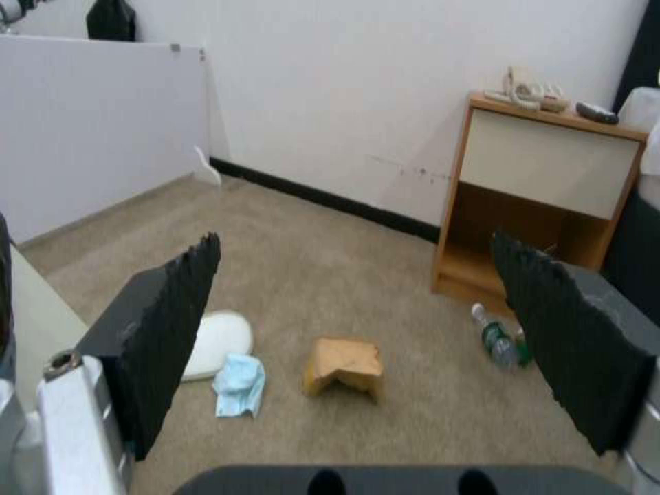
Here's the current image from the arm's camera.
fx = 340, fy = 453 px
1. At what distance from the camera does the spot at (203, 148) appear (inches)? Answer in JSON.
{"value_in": 59.5}
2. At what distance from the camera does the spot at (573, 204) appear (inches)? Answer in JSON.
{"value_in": 32.8}
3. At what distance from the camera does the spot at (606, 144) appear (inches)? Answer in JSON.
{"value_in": 30.7}
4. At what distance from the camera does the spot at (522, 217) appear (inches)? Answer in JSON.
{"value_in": 44.1}
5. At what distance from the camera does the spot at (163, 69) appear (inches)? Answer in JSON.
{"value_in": 48.9}
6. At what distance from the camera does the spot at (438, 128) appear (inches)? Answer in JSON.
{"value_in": 46.9}
